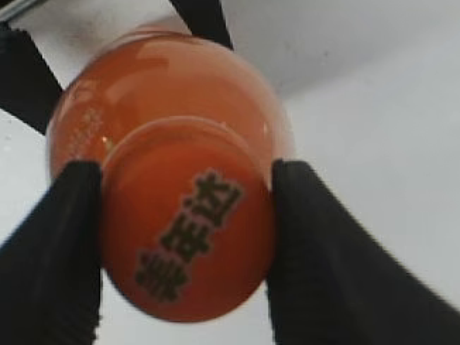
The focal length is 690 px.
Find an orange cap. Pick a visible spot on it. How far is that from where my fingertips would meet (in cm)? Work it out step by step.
Where the fingertips would meet: at (188, 219), depth ≈ 12.1 cm
Orange cap: at (186, 236), depth ≈ 10.2 cm
Forward = object depth - fingertip depth = 10.2 - 12.1 = -1.9 cm
Right of the fingertips ≈ 0.0 cm
Down from the fingertips ≈ -0.1 cm
Distance = √(forward² + right² + down²) = √((-1.9)² + 0.0² + (-0.1)²) = 1.9 cm
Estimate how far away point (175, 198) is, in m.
0.10
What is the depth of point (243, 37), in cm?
34.5
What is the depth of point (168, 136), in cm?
10.8
